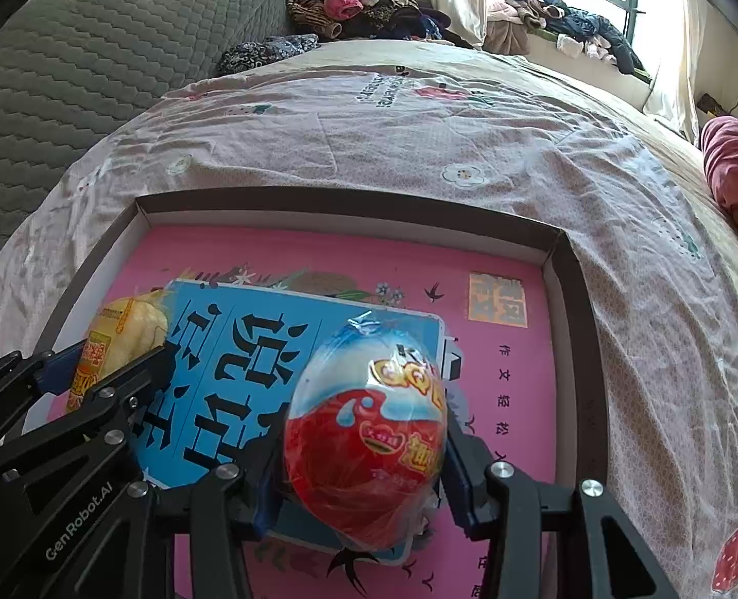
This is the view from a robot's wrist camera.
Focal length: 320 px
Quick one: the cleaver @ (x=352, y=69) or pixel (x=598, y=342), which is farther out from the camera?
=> no cleaver in view
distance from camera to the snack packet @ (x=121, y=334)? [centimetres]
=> 11.2 cm
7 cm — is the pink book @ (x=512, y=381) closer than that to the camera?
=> no
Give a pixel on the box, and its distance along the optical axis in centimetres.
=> (x=348, y=197), 17.4 cm
